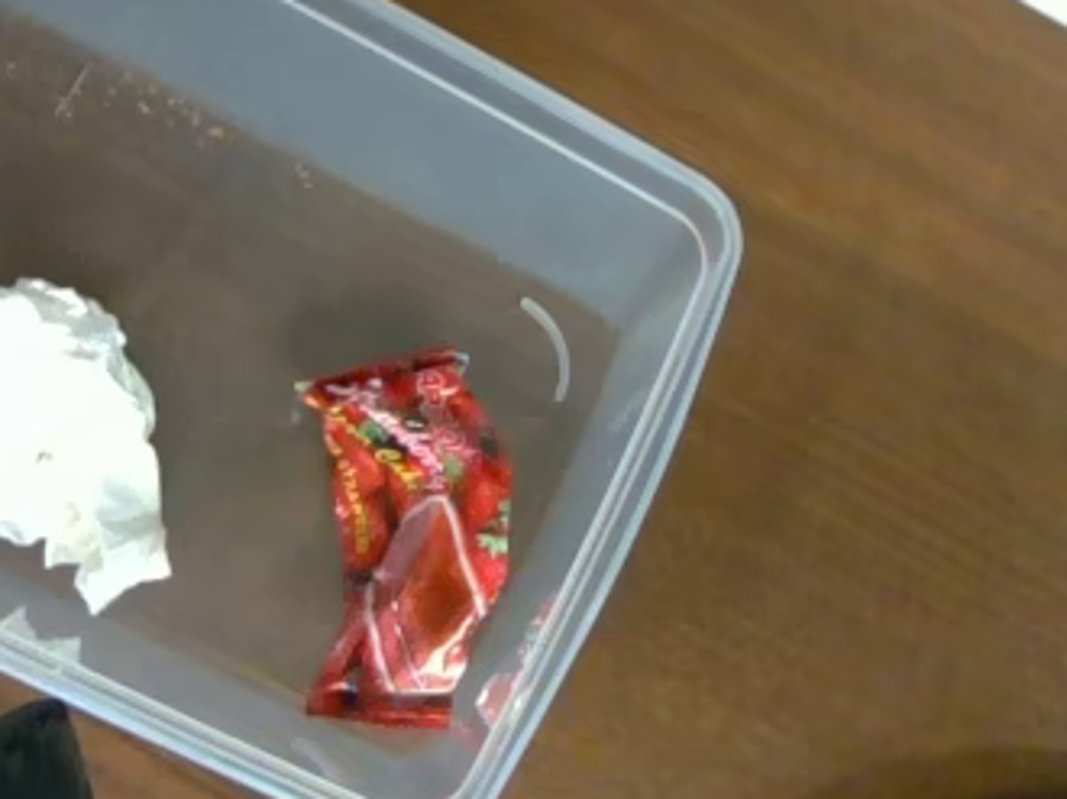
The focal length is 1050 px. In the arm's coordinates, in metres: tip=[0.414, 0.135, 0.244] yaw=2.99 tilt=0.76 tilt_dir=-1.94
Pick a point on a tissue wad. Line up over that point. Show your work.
Tissue wad: at (14, 457)
Going straight down, the gripper lands at: (450, 704)
Offset right in the image ≈ -0.126 m
Offset up in the image ≈ 0.066 m
Image right, in the arm's axes = (cos(yaw), sin(yaw)) = (cos(2.99), sin(2.99)) = (-0.989, 0.151)
Image up, in the arm's axes = (-sin(yaw), cos(yaw)) = (-0.151, -0.989)
Move = offset right · image right + offset up · image up = -0.126 · (-0.989, 0.151) + 0.066 · (-0.151, -0.989) = (0.115, -0.084) m
New position = tip + move = (0.414, 0.135) + (0.115, -0.084) = (0.529, 0.051) m
Length of the move = √(0.115² + (-0.084)²) = 0.142 m
Lined up to begin with (within 0.02 m)? 0.142 ≥ 0.02, so no
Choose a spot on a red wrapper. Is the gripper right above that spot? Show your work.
Red wrapper: at (425, 477)
Going straight down, the gripper lands at: (450, 704)
Offset right in the image ≈ -0.011 m
Offset up in the image ≈ 0.067 m
Image right, in the arm's axes = (cos(yaw), sin(yaw)) = (cos(2.99), sin(2.99)) = (-0.989, 0.151)
Image up, in the arm's axes = (-sin(yaw), cos(yaw)) = (-0.151, -0.989)
Move = offset right · image right + offset up · image up = -0.011 · (-0.989, 0.151) + 0.067 · (-0.151, -0.989) = (0.001, -0.068) m
New position = tip + move = (0.414, 0.135) + (0.001, -0.068) = (0.415, 0.067) m
Length of the move = √(0.001² + (-0.068)²) = 0.068 m
Lined up (within 0.02 m)? 0.068 ≥ 0.02, so no
